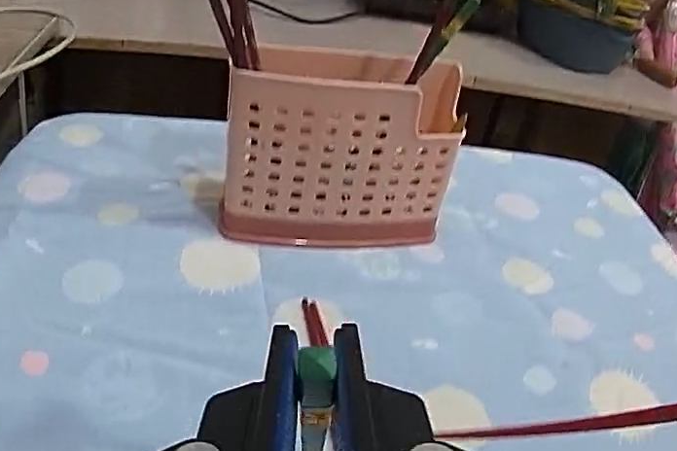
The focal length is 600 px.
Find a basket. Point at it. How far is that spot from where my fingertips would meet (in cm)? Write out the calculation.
Where the fingertips would meet: at (314, 340), depth ≈ 13.1 cm
Basket: at (338, 154), depth ≈ 44.7 cm
Forward = object depth - fingertip depth = 44.7 - 13.1 = 31.6 cm
Right of the fingertips ≈ 1.7 cm
Down from the fingertips ≈ -5.8 cm
Distance = √(forward² + right² + down²) = √(31.6² + 1.7² + (-5.8)²) = 32.2 cm
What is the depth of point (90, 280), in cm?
41.3
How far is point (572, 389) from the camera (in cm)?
38.3
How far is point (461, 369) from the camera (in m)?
0.392
